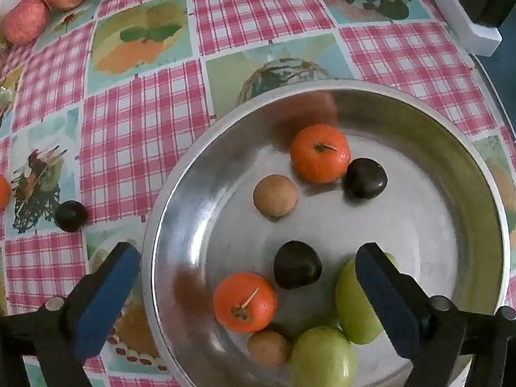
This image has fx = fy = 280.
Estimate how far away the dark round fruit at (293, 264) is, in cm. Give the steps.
True size: about 2.6 cm
Opposite edges: (273, 269), (319, 258)
Size in the image = sqrt((319 - 273)^2 + (269 - 258)^2) = 47 px
Distance from the camera = focal length * true size / size in the image = 280 * 2.6 / 47 = 15.5 cm
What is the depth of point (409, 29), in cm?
20.6
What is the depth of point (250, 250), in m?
0.17
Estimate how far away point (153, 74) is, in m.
0.23
